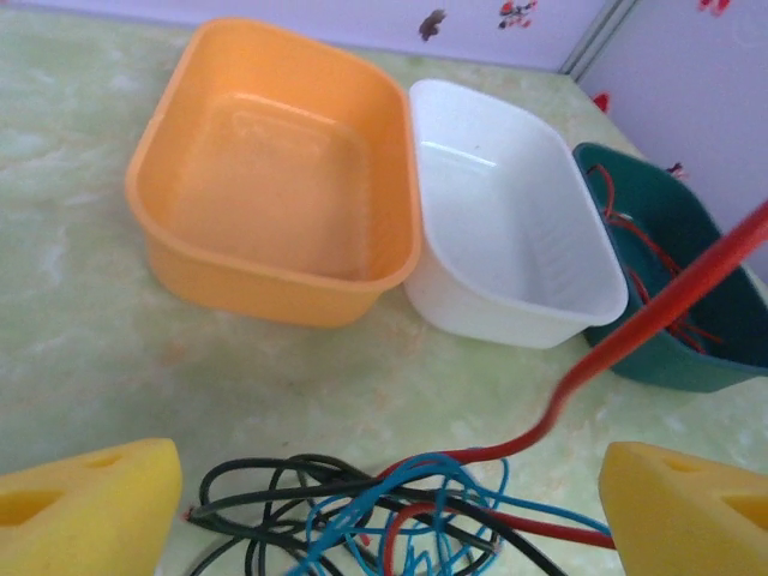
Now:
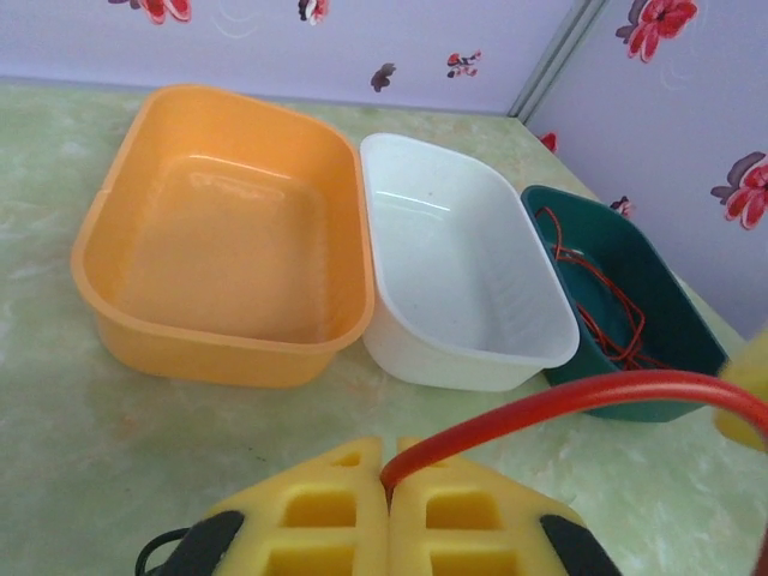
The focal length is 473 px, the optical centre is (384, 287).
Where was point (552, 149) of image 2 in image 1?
[604, 110]
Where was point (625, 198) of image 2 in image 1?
[679, 165]
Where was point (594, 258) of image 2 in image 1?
[643, 223]
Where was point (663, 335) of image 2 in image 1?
[712, 305]
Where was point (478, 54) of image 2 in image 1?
[533, 3]
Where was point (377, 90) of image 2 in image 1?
[425, 39]
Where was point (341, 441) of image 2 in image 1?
[379, 383]
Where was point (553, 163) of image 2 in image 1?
[604, 125]
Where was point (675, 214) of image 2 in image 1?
[732, 183]
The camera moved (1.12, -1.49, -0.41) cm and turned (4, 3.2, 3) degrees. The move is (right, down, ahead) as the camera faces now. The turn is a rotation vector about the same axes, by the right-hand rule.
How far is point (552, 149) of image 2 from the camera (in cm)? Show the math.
In image 1: (604, 110)
Lens distortion: small
Corrected for the turn = (604, 110) rotated by (-4, -3.2, -3) degrees = (560, 140)
Disparity in y = 140 - 149 = -9 px, too small to triangulate
Estimated depth: about 81.2 cm
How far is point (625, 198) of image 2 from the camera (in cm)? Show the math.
In image 1: (679, 165)
Lens distortion: small
Corrected for the turn = (679, 165) rotated by (-4, -3.2, -3) degrees = (634, 189)
Disparity in x = 634 - 625 = 9 px, too small to triangulate
Estimated depth: about 73.4 cm
